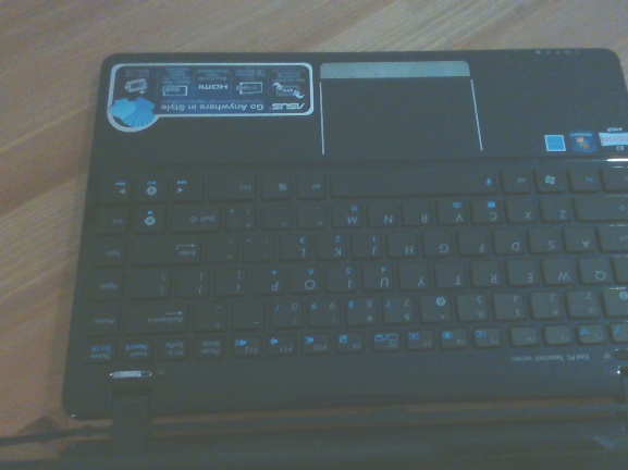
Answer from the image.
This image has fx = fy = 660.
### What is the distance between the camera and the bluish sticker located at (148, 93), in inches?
Estimated at 14.3 in.

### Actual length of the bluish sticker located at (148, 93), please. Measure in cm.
About 11.1 cm.

